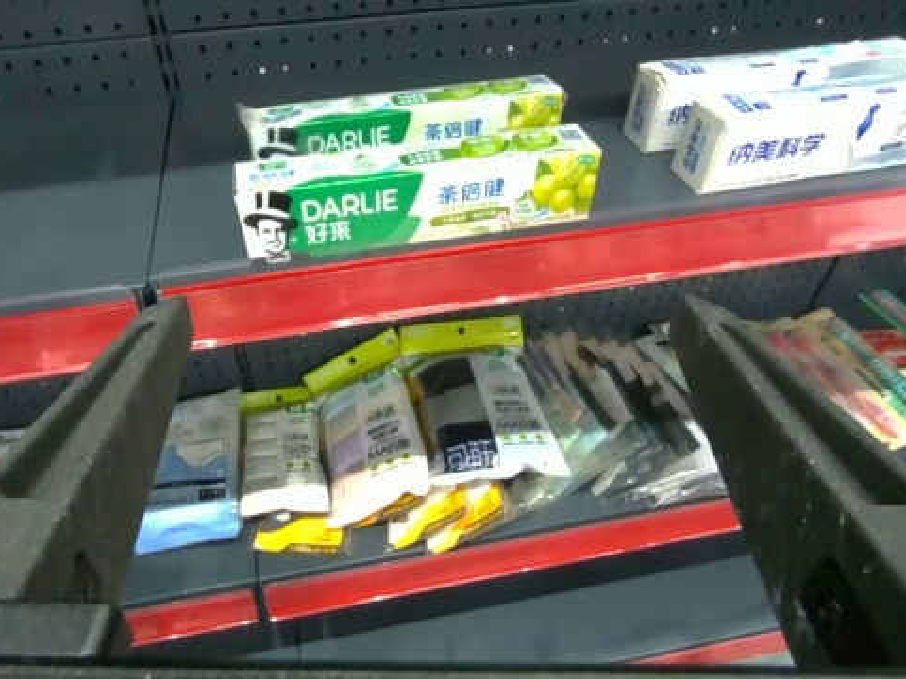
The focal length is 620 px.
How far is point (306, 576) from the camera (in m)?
0.697
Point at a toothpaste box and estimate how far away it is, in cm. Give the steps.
Pixel: (784, 134)
Endpoints: (825, 86), (836, 172)
Size in the image = √((836 - 825)² + (172 - 86)²) = 87 px
Physical size ≈ 6.2 cm
Depth = focal length · physical size / size in the image = 620 · 6.2 / 87 = 44.2 cm
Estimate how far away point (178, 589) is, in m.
0.672
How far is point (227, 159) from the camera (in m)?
0.497
